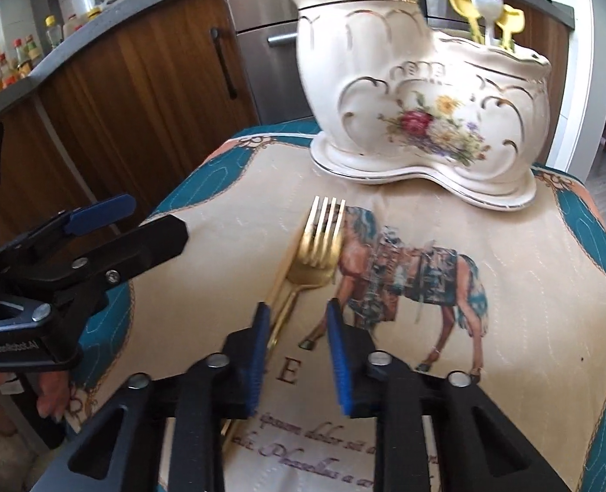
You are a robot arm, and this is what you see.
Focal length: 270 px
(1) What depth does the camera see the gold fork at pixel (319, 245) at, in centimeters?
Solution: 16.9
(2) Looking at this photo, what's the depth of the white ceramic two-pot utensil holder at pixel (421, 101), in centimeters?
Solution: 12.5
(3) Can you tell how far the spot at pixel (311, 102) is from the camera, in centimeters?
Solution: 16.3
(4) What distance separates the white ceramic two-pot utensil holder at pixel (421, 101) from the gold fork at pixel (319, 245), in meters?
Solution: 0.109
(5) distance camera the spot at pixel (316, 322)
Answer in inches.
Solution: 5.3
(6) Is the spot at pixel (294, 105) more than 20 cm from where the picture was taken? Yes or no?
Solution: yes
